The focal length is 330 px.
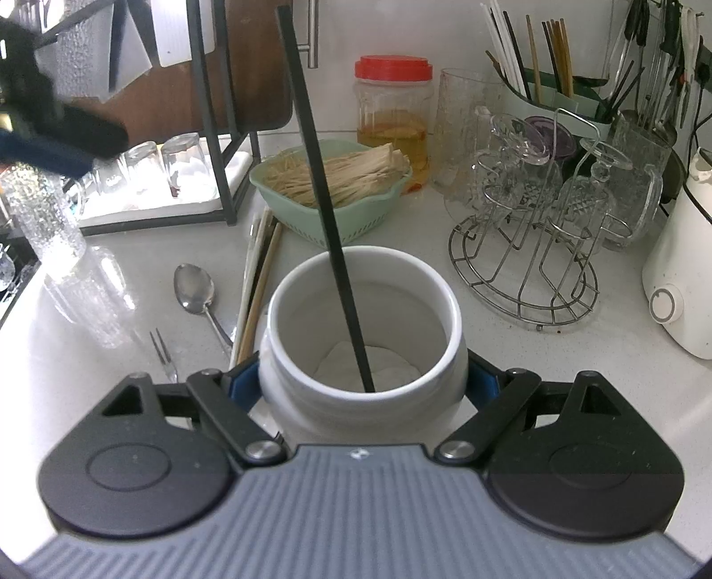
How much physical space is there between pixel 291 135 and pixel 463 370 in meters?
0.465

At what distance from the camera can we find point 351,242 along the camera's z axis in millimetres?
332

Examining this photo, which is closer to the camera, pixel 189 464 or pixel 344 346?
pixel 189 464

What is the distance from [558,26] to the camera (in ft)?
0.803

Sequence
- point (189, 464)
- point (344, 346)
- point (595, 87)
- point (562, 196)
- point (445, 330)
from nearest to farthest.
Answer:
point (189, 464) < point (445, 330) < point (344, 346) < point (562, 196) < point (595, 87)

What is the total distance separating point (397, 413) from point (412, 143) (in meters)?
0.353

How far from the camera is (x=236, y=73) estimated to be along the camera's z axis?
0.319 metres

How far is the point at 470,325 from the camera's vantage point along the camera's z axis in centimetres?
26.0

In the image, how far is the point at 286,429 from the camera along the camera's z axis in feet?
0.313

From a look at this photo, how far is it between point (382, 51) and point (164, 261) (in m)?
0.375

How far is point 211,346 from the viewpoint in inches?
9.50

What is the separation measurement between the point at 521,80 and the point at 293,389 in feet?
1.261

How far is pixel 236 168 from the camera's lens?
0.416 meters

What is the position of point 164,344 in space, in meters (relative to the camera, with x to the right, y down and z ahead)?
(-0.167, 0.058, 0.239)

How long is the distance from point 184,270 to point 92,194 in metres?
0.263

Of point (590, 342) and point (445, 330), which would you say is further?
point (590, 342)

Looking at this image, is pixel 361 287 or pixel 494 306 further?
pixel 494 306

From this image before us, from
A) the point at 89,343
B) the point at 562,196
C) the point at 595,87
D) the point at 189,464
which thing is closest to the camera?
the point at 189,464

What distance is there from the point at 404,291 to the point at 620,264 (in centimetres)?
36.4

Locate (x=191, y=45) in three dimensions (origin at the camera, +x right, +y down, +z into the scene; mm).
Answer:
(-156, -213, 216)

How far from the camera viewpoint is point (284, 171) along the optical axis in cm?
33.0

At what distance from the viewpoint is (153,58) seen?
23.6cm

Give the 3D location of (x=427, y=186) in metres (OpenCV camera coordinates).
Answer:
(0.088, -0.120, 0.419)
